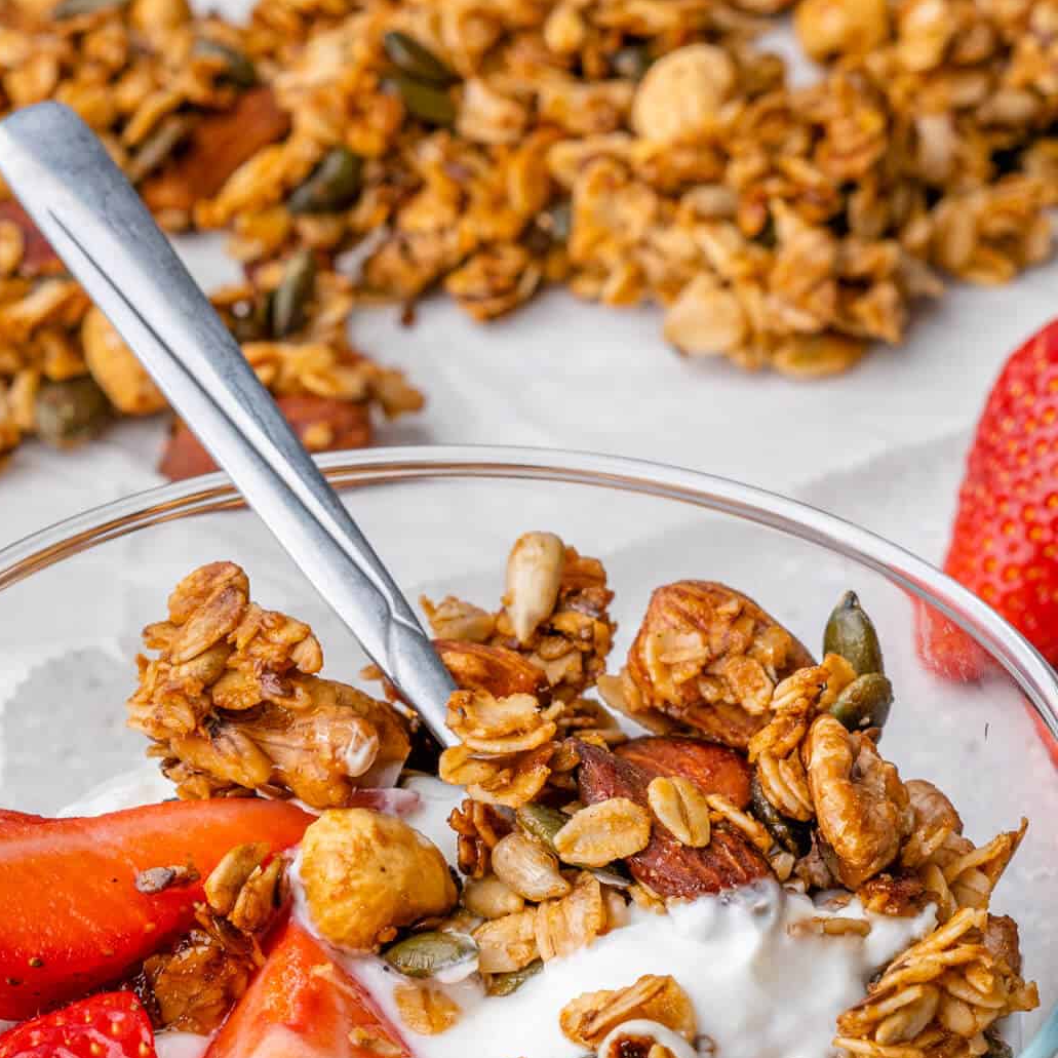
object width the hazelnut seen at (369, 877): 1.5 cm
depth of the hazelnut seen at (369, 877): 31.4 cm
